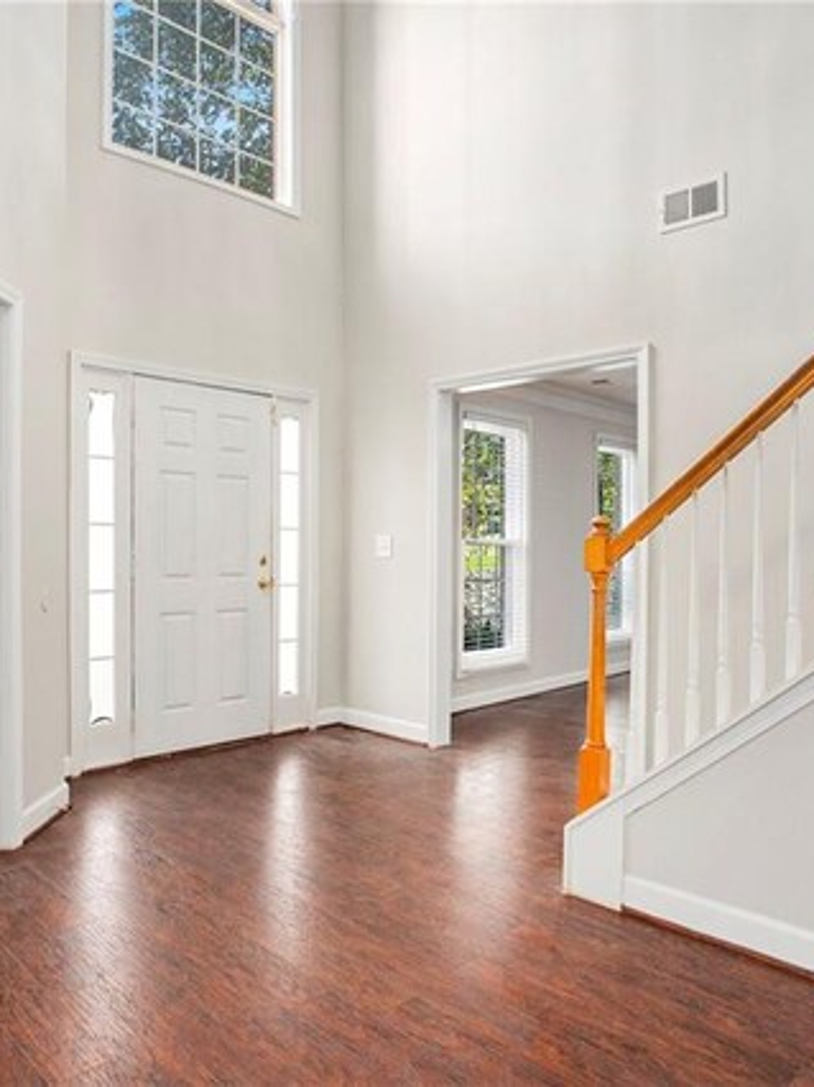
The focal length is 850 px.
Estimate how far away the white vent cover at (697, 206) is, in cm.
377.3
